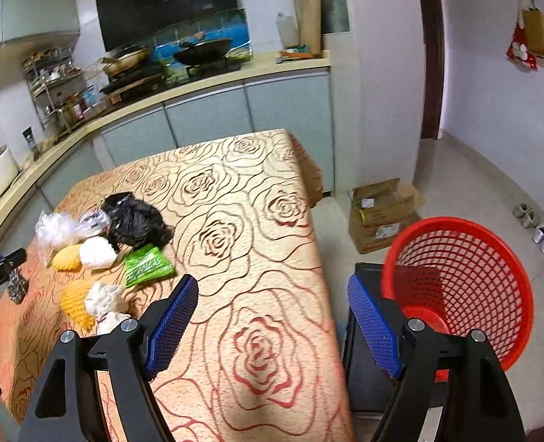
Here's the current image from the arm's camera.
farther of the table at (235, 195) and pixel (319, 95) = Pixel (319, 95)
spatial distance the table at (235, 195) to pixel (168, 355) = 27.8 cm
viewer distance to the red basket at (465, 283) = 25.6 cm
